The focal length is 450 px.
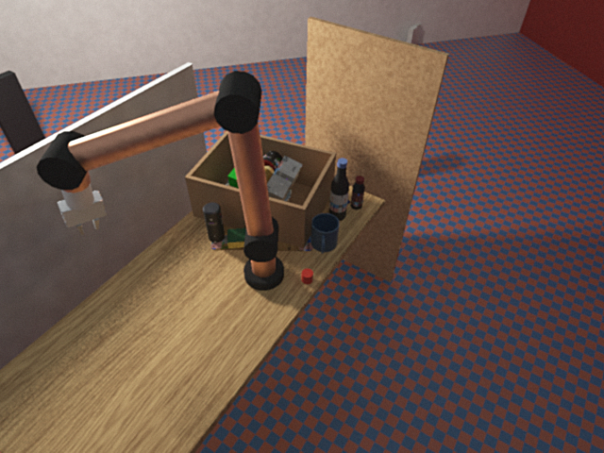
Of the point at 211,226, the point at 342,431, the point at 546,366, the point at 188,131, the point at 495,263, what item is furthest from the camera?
the point at 495,263

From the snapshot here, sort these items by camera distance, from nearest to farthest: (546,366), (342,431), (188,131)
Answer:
(188,131)
(342,431)
(546,366)

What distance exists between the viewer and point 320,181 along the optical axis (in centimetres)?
140.9

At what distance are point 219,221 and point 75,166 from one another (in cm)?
49.4

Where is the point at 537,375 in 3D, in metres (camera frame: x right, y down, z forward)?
(1.071, 0.676, 2.032)

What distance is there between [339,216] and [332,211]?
28 millimetres

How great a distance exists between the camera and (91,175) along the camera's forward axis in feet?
5.118

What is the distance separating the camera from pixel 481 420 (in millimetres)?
1887

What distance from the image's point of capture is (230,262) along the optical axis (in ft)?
4.584

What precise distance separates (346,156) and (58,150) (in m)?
1.288

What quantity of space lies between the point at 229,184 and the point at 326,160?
0.335m

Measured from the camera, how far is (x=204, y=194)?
4.720 feet

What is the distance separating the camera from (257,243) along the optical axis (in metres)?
1.190

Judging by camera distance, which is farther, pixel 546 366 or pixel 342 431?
pixel 546 366

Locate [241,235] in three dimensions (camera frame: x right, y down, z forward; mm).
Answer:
(-193, 28, 1431)

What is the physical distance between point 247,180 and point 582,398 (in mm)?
1845

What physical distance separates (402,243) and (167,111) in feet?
6.191

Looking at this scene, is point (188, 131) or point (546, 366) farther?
point (546, 366)

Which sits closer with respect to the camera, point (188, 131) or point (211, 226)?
point (188, 131)

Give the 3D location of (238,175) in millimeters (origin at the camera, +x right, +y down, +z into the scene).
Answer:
(-149, -121, 1058)

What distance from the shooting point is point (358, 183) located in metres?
1.497

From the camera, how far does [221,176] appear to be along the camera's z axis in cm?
162.8

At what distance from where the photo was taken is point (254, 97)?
91.2 centimetres
